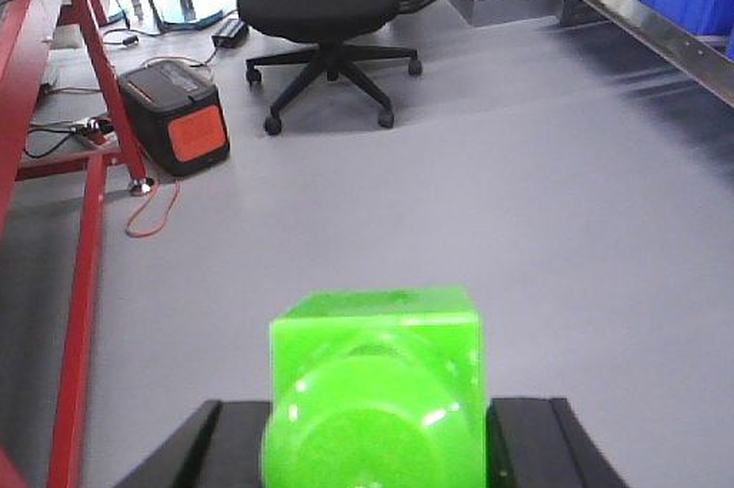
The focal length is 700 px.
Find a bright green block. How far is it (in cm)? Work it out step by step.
Location: (376, 433)
Opposite edges: (263, 455), (484, 451)
Size in the image = sqrt((484 - 263)**2 + (455 - 451)**2) = 221 px
Real size ~ 2.8 cm
Distance = focal length * real size / size in the image = 700 * 2.8 / 221 = 8.9 cm
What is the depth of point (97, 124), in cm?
233.1
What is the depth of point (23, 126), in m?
1.064
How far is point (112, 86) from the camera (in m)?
1.919
